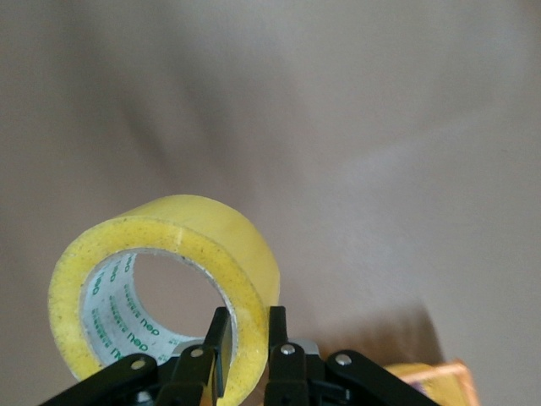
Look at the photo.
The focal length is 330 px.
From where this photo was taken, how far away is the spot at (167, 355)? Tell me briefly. I'd say 0.189 m.
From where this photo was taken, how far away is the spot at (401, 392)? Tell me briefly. I'd say 0.093 m.
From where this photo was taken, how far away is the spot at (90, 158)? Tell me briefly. I'd say 0.426 m.
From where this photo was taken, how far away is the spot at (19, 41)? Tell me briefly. I'd say 0.417 m.
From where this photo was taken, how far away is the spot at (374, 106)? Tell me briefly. I'd say 0.382 m.
